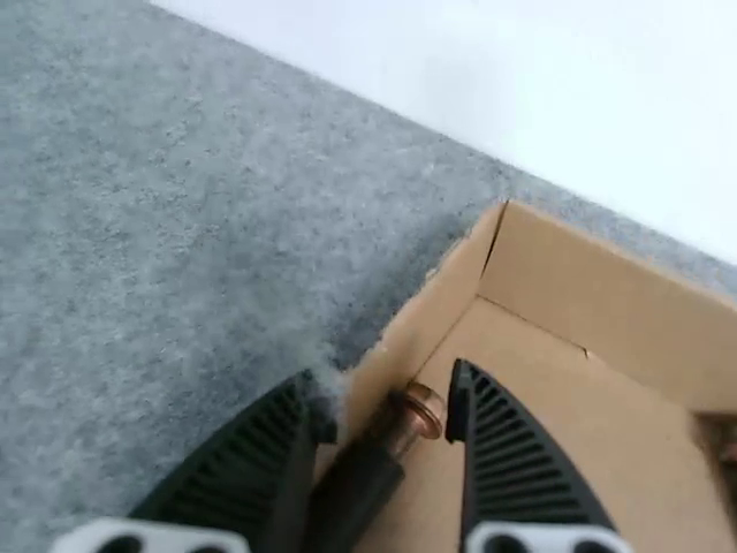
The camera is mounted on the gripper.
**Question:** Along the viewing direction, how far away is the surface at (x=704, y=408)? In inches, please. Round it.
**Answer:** About 7 in.

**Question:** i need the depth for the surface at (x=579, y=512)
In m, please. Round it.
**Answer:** 0.08 m from the camera.

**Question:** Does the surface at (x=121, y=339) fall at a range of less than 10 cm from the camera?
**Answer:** No.

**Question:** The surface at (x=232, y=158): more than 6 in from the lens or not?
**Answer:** Yes.

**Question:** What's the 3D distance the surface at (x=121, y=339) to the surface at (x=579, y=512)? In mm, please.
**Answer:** Looks like 169 mm.

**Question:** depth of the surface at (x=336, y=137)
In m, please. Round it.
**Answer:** Depth: 0.28 m.

